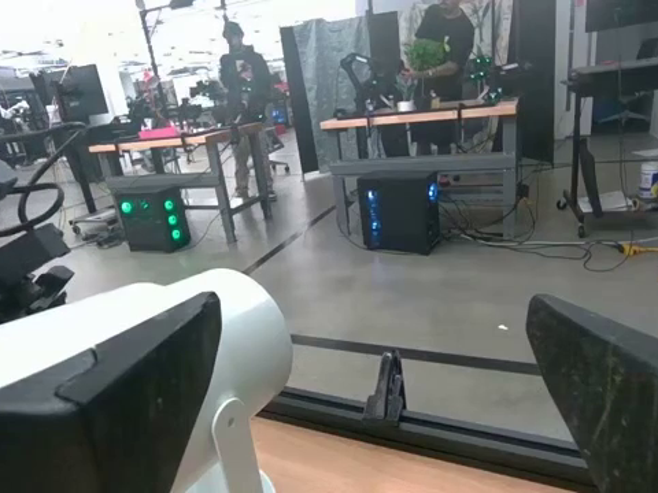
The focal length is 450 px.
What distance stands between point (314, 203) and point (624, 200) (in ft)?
7.932

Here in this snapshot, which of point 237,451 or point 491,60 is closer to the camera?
point 237,451

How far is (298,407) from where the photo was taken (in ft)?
1.165

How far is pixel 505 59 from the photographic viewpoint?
11.323 feet

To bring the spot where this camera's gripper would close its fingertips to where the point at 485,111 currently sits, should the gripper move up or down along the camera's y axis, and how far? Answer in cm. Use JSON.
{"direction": "up", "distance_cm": 73.2}

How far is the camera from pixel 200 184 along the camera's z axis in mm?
3257

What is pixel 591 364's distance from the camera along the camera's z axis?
3.34 inches

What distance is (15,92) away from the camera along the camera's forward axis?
14.090 ft

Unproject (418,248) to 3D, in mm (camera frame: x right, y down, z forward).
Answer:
(551, 12, 2709)

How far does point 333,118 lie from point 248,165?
1.036m

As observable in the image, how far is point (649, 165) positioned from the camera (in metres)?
2.908

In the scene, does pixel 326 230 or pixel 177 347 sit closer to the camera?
pixel 177 347

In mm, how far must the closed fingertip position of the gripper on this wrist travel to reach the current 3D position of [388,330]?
1962

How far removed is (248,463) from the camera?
8.31 inches

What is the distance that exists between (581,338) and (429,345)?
1.860 metres

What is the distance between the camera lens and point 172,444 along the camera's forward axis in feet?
0.265

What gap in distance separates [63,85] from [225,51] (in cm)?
126.9

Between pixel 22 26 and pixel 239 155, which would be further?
pixel 22 26

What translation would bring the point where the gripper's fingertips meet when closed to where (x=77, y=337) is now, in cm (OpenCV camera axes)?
(-10.8, 1.6, 6.0)

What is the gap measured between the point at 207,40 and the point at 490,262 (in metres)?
2.828

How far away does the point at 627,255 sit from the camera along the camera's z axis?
241.1 cm

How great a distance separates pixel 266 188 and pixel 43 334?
11.416 ft

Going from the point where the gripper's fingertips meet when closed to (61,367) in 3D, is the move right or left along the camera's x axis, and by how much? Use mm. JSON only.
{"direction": "left", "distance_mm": 53}

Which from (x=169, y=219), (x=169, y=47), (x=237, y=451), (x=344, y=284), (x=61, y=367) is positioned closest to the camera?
(x=61, y=367)

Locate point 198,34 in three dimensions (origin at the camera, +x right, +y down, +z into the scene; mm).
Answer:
(-1065, -1725, 3628)

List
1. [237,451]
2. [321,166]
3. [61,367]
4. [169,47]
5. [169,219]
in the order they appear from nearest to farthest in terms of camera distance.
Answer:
[61,367]
[237,451]
[169,219]
[169,47]
[321,166]

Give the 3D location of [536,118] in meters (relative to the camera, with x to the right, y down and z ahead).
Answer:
(1.695, -1.046, 3.561)
